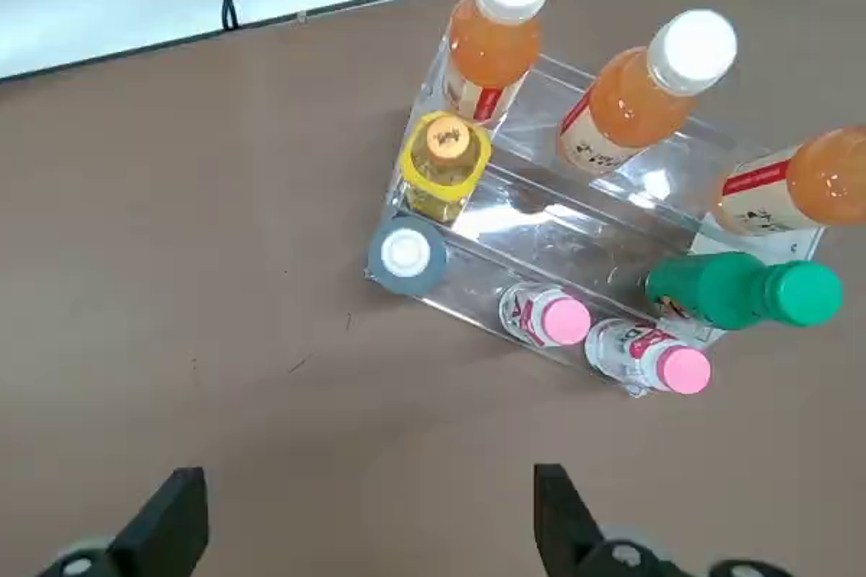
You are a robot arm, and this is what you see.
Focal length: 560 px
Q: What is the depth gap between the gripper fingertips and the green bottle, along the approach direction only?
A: ~285 mm
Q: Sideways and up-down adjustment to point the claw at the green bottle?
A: right 260 mm / up 10 mm
